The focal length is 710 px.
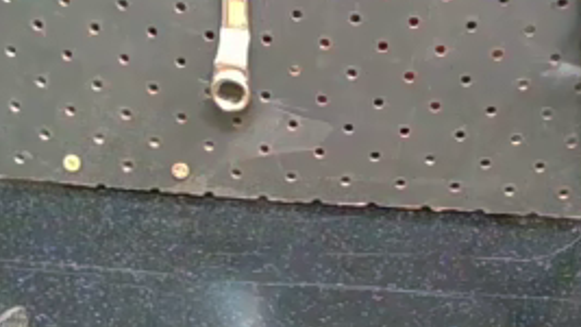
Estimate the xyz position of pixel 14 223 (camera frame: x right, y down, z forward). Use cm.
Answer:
(-12.3, 2.6, 33.6)

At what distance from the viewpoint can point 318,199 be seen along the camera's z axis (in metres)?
0.344

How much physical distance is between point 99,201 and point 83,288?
54 millimetres

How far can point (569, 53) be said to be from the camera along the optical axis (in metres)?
0.302

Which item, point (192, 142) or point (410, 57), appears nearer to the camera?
point (410, 57)

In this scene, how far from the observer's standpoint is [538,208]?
333 millimetres

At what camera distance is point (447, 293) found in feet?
0.982

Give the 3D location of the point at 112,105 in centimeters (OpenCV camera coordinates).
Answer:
(-8.2, -2.7, 33.7)

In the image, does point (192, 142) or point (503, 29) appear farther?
point (192, 142)

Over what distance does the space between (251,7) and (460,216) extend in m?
0.139

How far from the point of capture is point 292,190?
1.127 ft

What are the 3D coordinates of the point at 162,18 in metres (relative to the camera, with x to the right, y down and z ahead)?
(-0.057, -0.065, 0.318)

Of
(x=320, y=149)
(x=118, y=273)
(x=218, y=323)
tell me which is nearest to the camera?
(x=218, y=323)

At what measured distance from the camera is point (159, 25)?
319mm

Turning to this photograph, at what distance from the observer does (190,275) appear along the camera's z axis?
0.310 metres

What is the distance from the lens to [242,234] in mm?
329

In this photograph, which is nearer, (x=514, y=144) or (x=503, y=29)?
(x=503, y=29)

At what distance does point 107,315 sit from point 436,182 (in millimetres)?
154

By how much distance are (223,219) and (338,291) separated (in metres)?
0.068

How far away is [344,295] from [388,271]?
0.024 metres

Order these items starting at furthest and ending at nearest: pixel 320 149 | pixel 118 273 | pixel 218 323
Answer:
pixel 320 149, pixel 118 273, pixel 218 323

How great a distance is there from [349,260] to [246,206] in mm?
59

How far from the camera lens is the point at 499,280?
304mm
